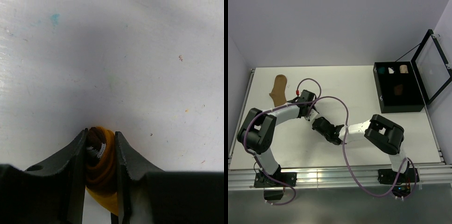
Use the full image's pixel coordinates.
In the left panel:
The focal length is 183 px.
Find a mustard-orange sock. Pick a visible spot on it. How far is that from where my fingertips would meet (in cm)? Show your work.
Where the fingertips would meet: pixel (102, 135), depth ≈ 14.9 cm
Mustard-orange sock: pixel (101, 163), depth ≈ 12.5 cm
Ahead = object depth − fingertip depth = 12.5 − 14.9 = -2.4 cm
Right of the fingertips ≈ 0.0 cm
Down from the fingertips ≈ 1.7 cm
Total distance = √(ahead² + right² + down²) = √((-2.4)² + 0.0² + 1.7²) = 2.9 cm
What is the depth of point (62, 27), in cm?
11.4
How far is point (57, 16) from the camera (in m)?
0.110
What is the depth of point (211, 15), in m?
0.145
